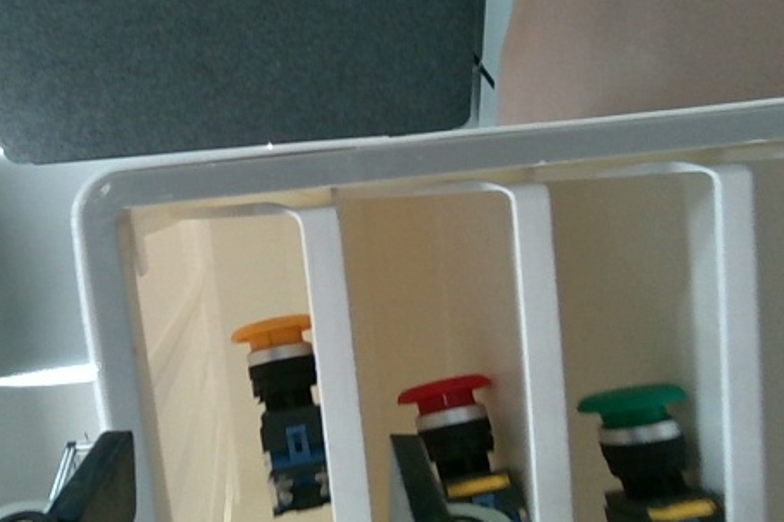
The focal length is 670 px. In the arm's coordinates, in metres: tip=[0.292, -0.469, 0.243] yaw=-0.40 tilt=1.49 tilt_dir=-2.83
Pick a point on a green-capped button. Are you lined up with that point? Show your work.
Green-capped button: at (640, 436)
Where the gripper would land if lowered vertically: right of the picture
Offset right in the picture ≈ -0.030 m
Offset up in the picture ≈ -0.066 m
Picture right, in the arm's axes = (cos(yaw), sin(yaw)) = (cos(-0.40), sin(-0.40)) = (0.921, -0.389)
Picture up, in the arm's axes = (-sin(yaw), cos(yaw)) = (0.389, 0.921)
Move = offset right · picture right + offset up · picture up = -0.030 · (0.921, -0.389) + (-0.066) · (0.389, 0.921) = (-0.053, -0.049) m
Goal = tip + move = (0.292, -0.469) + (-0.053, -0.049) = (0.239, -0.518) m
Length of the move = √((-0.053)² + (-0.049)²) = 0.072 m
Lined up (within 0.02 m)? 0.072 ≥ 0.02, so no
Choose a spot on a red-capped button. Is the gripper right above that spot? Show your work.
Red-capped button: at (448, 417)
Where the gripper would land if lowered vertically: right of the picture
Offset right in the picture ≈ -0.052 m
Offset up in the picture ≈ -0.077 m
Picture right, in the arm's axes = (cos(yaw), sin(yaw)) = (cos(-0.40), sin(-0.40)) = (0.921, -0.389)
Picture up, in the arm's axes = (-sin(yaw), cos(yaw)) = (0.389, 0.921)
Move = offset right · picture right + offset up · picture up = -0.052 · (0.921, -0.389) + (-0.077) · (0.389, 0.921) = (-0.078, -0.051) m
Goal = tip + move = (0.292, -0.469) + (-0.078, -0.051) = (0.214, -0.520) m
Length of the move = √((-0.078)² + (-0.051)²) = 0.093 m
Lined up (within 0.02 m)? 0.093 ≥ 0.02, so no
